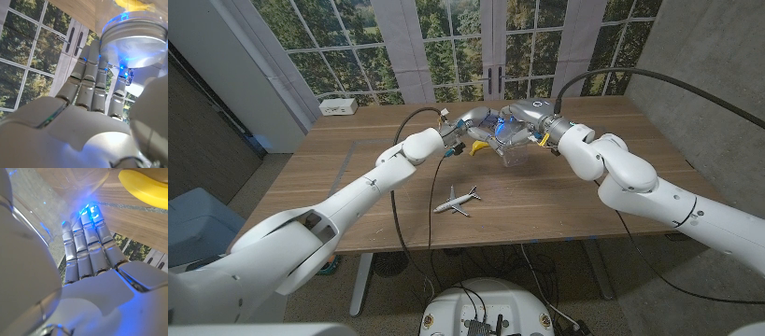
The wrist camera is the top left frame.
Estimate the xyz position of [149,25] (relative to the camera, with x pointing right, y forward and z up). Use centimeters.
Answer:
(6.3, 9.1, 5.3)

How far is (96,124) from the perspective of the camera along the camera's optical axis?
0.066 metres

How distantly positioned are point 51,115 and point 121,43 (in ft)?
0.297

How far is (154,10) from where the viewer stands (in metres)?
0.091

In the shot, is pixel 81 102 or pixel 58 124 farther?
pixel 81 102

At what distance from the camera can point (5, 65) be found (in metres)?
0.532

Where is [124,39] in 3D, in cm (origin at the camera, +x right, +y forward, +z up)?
(4.2, 10.1, 4.2)

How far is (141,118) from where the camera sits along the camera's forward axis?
5.0 centimetres

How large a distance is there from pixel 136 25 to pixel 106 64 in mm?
57

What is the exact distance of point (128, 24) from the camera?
0.098m

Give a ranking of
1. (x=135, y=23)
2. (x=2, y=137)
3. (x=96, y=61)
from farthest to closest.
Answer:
1. (x=96, y=61)
2. (x=135, y=23)
3. (x=2, y=137)

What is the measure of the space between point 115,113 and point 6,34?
1.880 feet

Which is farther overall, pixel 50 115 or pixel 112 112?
pixel 112 112

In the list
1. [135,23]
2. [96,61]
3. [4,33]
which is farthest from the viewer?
[4,33]

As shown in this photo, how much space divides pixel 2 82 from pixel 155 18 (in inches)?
23.82

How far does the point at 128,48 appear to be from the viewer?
0.109 metres

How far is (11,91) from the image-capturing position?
550mm

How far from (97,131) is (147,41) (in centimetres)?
9.3

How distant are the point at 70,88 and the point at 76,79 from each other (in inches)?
0.52

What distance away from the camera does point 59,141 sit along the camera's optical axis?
5.7 centimetres

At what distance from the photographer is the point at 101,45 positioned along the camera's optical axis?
12.4 cm

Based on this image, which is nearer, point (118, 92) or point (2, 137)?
point (2, 137)

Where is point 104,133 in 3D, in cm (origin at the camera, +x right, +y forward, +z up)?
(1.3, 6.1, -2.7)
